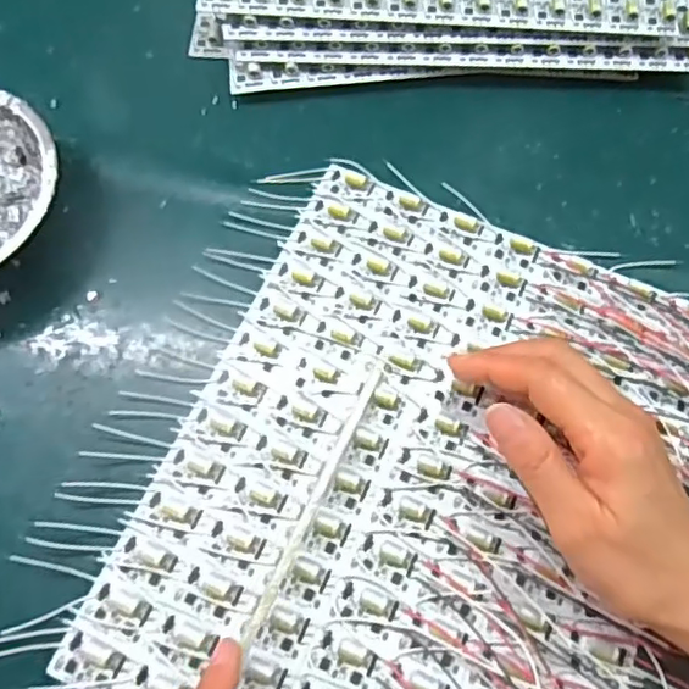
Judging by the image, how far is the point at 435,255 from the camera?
39.8 centimetres

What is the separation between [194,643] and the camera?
35.0 cm

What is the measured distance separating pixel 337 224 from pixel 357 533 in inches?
6.68

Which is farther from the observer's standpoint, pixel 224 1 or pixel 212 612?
pixel 224 1

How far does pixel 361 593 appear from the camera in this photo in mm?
350

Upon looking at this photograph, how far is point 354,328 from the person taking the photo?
1.274ft

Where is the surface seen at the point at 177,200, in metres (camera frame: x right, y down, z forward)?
(-0.096, -0.085, 0.421)

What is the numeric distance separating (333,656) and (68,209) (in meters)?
0.287

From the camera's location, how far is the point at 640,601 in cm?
28.1

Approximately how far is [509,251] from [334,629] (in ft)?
0.705

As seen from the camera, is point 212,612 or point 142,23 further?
point 142,23

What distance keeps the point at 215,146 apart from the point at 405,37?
0.134 meters

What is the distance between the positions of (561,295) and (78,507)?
27.2cm

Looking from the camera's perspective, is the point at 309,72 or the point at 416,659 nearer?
the point at 416,659

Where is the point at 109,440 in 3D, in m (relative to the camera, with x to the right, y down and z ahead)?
(-0.118, 0.047, 0.385)

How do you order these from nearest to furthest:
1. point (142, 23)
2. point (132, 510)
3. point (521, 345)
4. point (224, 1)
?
point (521, 345)
point (132, 510)
point (224, 1)
point (142, 23)

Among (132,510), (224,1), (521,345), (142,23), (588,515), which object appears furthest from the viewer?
(142,23)

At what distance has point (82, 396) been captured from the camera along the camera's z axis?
1.297ft

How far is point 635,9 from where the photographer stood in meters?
0.389

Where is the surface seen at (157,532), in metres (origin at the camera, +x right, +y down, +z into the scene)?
(-0.088, 0.089, 0.369)

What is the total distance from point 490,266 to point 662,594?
189 millimetres

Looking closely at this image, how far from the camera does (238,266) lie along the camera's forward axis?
0.406 metres

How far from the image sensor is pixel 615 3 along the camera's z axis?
39.4 cm
